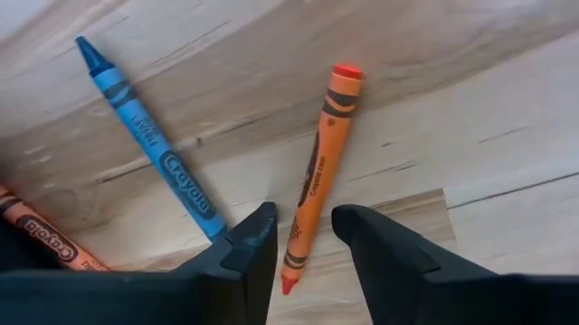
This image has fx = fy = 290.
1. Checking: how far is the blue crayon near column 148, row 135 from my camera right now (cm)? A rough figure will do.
9 centimetres
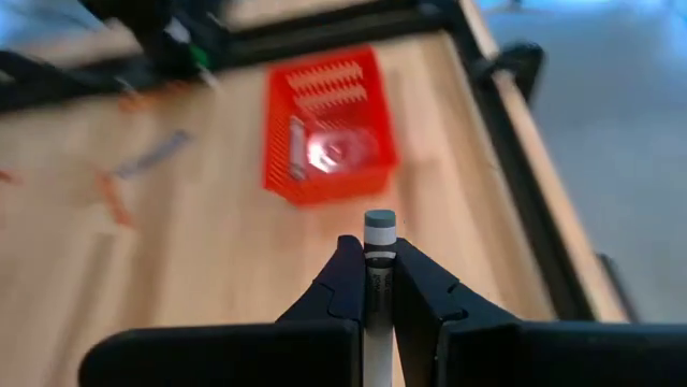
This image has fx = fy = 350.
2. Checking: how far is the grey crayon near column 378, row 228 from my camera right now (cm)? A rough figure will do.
9 centimetres
